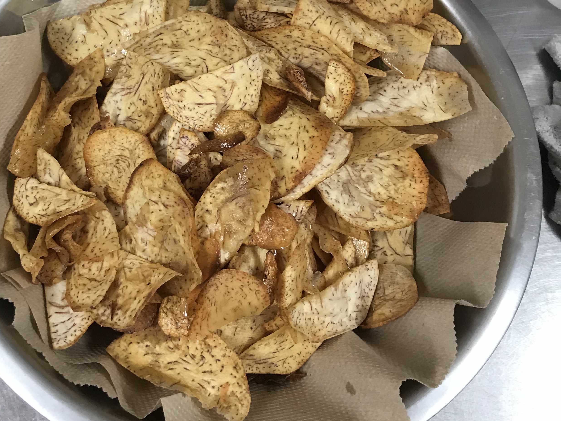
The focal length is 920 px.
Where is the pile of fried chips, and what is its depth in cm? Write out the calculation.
Location: (233, 170)
Endpoints: (51, 319), (433, 13)
Span in the image = sqrt((433 - 51)^2 + (319 - 13)^2) = 489 px
Actual span ≈ 31.9 cm
Distance = focal length * actual span / span in the image = 920 * 31.9 / 489 = 60.0 cm
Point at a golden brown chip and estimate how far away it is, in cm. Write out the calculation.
Location: (188, 368)
Endpoints: (116, 339), (249, 394)
Span in the image = sqrt((249 - 116)^2 + (394 - 339)^2) = 144 px
Actual span ≈ 8.7 cm
Distance = focal length * actual span / span in the image = 920 * 8.7 / 144 = 55.6 cm
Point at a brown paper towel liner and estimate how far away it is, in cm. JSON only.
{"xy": [342, 369], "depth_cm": 58.6}
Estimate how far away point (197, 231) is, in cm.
58.2
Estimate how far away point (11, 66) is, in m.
0.601
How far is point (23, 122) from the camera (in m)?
0.607
